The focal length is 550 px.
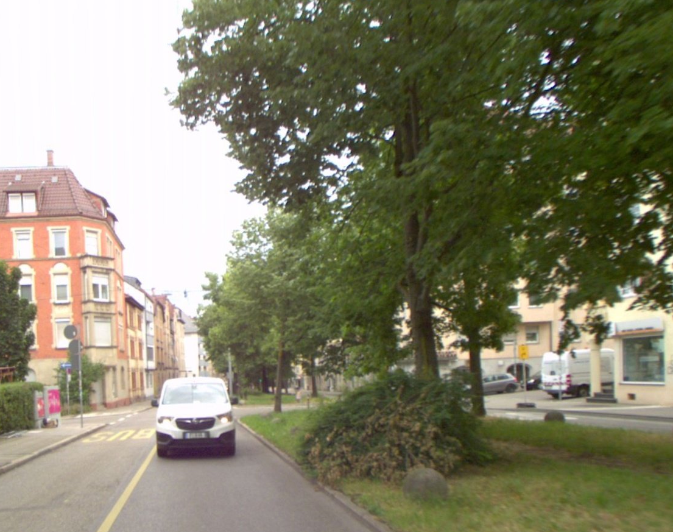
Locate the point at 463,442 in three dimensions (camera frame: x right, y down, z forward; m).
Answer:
(1.71, 2.43, 8.12)

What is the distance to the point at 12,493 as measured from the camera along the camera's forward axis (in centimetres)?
791

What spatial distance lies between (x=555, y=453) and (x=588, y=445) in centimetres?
87

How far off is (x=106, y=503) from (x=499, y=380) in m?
38.2

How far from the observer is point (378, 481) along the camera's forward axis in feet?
25.3

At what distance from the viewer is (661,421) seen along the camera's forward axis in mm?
18963

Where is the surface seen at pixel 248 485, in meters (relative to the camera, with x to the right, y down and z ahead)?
(-1.35, 3.40, 8.32)

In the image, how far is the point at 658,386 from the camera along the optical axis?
1016 inches

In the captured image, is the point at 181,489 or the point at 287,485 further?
the point at 287,485

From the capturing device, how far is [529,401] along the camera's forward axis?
102ft

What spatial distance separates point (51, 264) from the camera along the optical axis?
36.3 m

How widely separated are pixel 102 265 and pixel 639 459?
35163 mm

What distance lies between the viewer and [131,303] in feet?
169

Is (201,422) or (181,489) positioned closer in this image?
(181,489)

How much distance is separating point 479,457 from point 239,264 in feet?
51.7

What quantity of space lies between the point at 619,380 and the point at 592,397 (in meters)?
1.73

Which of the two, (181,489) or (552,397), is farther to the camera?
(552,397)

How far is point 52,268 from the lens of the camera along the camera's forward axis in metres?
36.2

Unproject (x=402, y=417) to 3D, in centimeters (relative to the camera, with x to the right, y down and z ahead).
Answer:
(93, 218, 839)

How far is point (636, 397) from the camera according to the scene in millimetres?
27052

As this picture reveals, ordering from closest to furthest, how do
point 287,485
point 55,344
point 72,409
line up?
point 287,485, point 72,409, point 55,344

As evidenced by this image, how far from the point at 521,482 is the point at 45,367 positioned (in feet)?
116

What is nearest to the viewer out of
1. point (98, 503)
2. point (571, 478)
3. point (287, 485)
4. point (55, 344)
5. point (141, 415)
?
point (98, 503)
